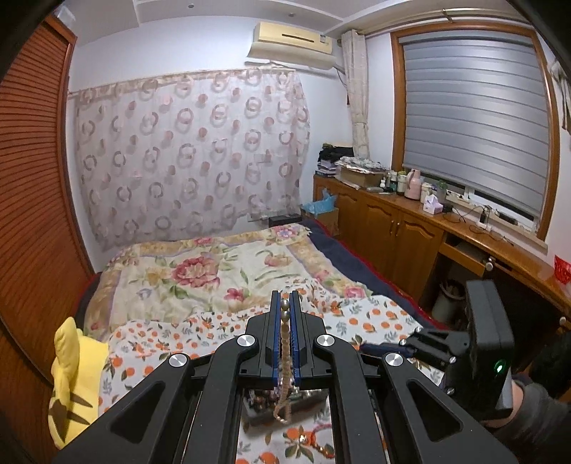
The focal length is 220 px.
1. Checking: how far is the spot at pixel x=413, y=197 from my camera right now? [m] Number only.
1.53
2. Checking: how far is the spot at pixel x=197, y=185 from my camera right now? [m] Number only.
1.85
3. Checking: how far is the spot at pixel x=333, y=222 from my camera right now? [m] Number only.
2.01
4. Checking: how far is the spot at pixel x=338, y=64 from my camera right now? [m] Number only.
1.79
5. Checking: how far is the spot at pixel x=268, y=79 from my camera right now? [m] Number only.
1.67
6. Checking: how far is the spot at pixel x=104, y=174 from my camera right now? [m] Number only.
1.39
